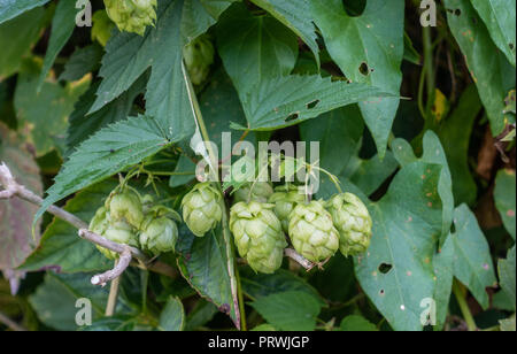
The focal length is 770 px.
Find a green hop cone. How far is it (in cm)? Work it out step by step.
Location: (257, 236)
Edge pixels: (244, 202), (274, 271)
Apparent span = sqrt((274 - 244)^2 + (271 - 202)^2) = 75 px
Real span ≈ 3.2 cm
Distance = focal length * real span / apparent span = 770 * 3.2 / 75 = 32.9 cm
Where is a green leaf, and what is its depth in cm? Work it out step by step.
Location: (406, 237)
Edge pixels: (390, 324), (429, 133)
Apparent span = sqrt((429 - 390)^2 + (324 - 133)^2) = 195 px
Real span ≈ 9.8 cm
Distance = focal length * real span / apparent span = 770 * 9.8 / 195 = 38.7 cm
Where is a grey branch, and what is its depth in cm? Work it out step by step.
Location: (115, 270)
Edge pixels: (93, 284), (130, 254)
Apparent span = sqrt((130 - 93)^2 + (284 - 254)^2) = 48 px
Real span ≈ 2.0 cm
Distance = focal length * real span / apparent span = 770 * 2.0 / 48 = 32.1 cm
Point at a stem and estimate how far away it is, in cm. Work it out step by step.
Location: (464, 306)
Edge pixels: (454, 279), (473, 330)
Apparent span = sqrt((473 - 454)^2 + (330 - 279)^2) = 54 px
Real span ≈ 3.2 cm
Distance = focal length * real span / apparent span = 770 * 3.2 / 54 = 45.6 cm
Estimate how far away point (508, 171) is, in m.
0.477
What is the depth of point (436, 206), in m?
0.389
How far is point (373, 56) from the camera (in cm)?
37.6
